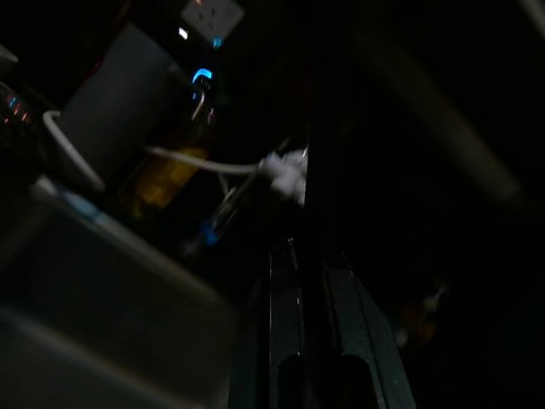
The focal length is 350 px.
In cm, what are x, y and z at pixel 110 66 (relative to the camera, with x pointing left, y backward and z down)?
(23.5, -50.4, -18.9)

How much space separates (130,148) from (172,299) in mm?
247

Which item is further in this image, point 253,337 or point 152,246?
point 152,246

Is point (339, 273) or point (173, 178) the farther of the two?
point (173, 178)

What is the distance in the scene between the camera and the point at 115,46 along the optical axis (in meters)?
0.51

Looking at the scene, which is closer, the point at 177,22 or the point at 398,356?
the point at 398,356

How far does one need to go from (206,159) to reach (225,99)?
107 mm

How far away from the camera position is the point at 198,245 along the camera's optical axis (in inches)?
24.00

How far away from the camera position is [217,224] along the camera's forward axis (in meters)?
0.58

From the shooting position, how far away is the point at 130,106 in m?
0.51

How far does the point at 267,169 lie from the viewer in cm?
45.3

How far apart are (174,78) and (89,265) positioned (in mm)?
304

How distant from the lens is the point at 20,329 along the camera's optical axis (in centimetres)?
49.3

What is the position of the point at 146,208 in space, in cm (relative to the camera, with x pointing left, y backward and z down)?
(21.8, -59.8, 1.8)

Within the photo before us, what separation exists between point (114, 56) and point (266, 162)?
277 millimetres

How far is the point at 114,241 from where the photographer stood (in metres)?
0.53

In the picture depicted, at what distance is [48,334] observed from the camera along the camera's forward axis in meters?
0.51

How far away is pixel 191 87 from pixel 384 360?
52.8cm

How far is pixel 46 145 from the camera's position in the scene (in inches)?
19.97

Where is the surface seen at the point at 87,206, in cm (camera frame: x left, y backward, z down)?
(27.8, -52.1, 1.4)

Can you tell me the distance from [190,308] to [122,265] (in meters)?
0.13
